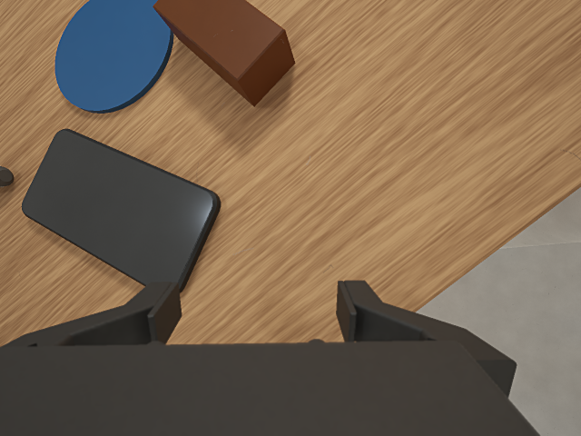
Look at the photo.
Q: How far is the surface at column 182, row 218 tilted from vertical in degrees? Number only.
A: 90
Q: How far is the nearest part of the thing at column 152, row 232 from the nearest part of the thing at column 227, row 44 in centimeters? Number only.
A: 5.9
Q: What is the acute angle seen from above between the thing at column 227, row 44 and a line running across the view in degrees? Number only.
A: 46
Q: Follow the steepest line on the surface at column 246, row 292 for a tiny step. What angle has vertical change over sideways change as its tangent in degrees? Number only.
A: 0
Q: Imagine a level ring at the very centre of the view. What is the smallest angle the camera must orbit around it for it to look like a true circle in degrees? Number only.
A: 16
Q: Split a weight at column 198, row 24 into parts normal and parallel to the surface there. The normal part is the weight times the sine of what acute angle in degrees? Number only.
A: 90
